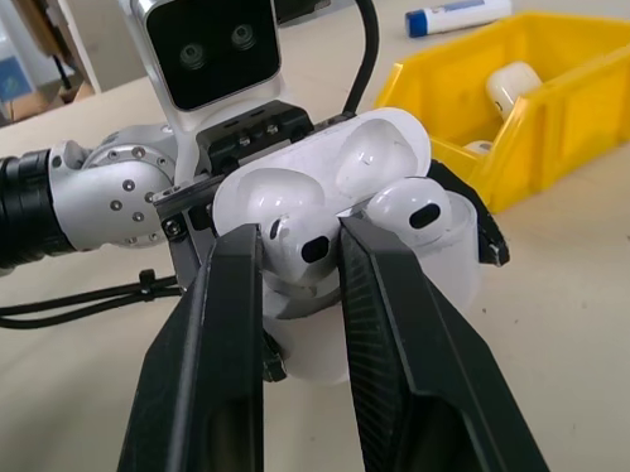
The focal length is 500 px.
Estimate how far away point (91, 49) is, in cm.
111.7
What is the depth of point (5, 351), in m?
0.328
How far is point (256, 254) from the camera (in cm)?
8.1
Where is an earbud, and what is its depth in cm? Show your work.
Location: (413, 207)
Opposite edges: (383, 189), (447, 230)
Span in pixels = √((447 − 383)² + (230 − 189)²) = 76 px
Physical span ≈ 1.8 cm
Distance = focal length × physical span / span in pixels = 500 × 1.8 / 76 = 11.8 cm
